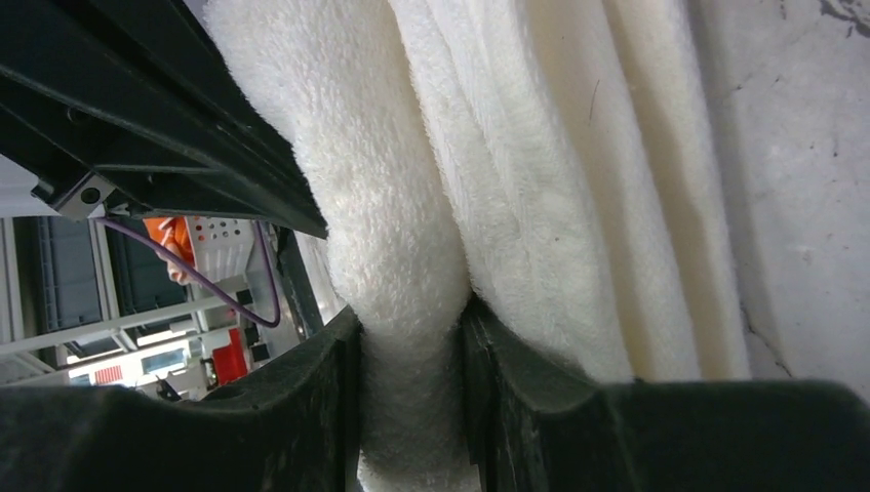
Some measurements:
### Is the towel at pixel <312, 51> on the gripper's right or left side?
left

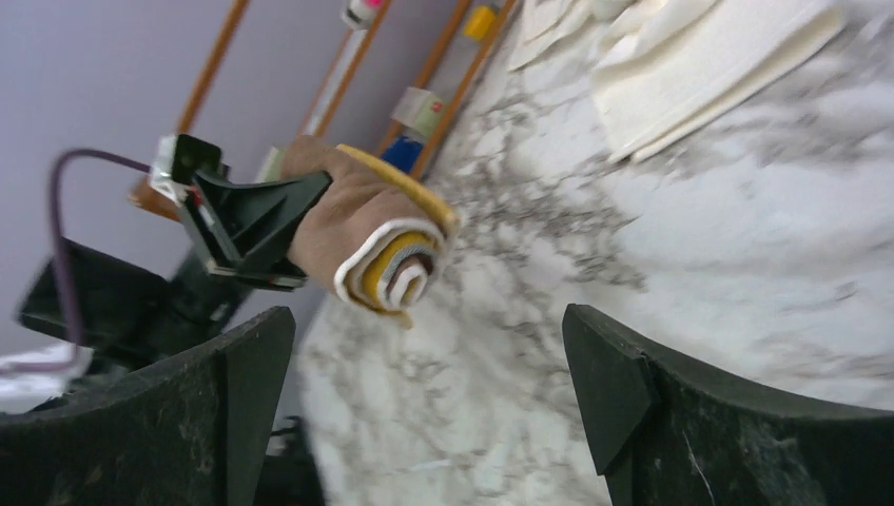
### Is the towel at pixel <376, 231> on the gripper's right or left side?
left

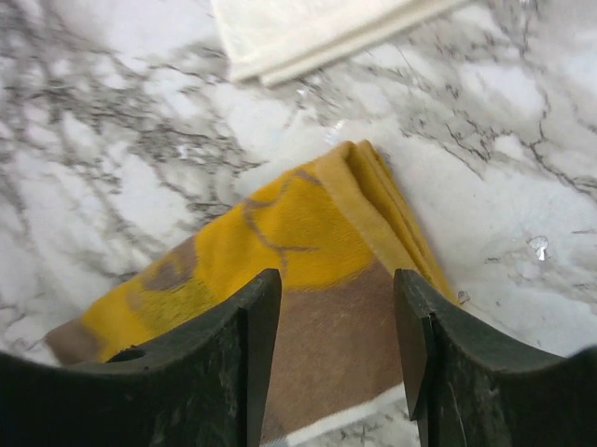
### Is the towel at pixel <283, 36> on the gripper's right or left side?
left

